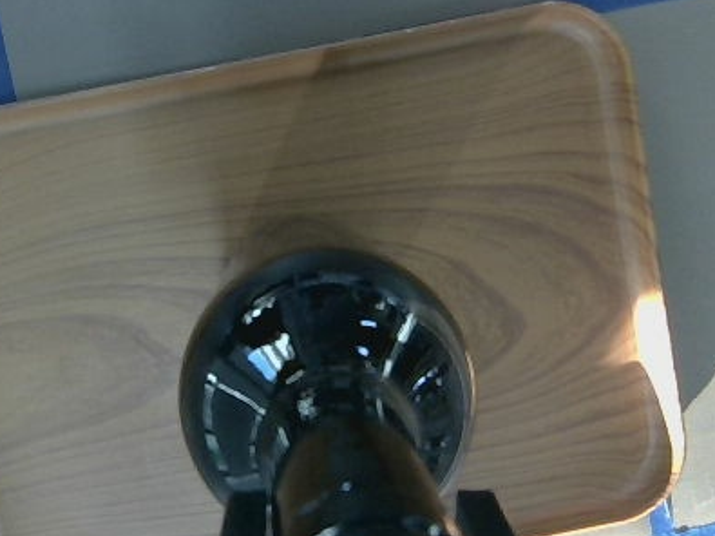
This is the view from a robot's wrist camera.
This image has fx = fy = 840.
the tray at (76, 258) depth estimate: 0.344 m
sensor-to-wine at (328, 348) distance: 0.196 m
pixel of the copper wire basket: not in frame
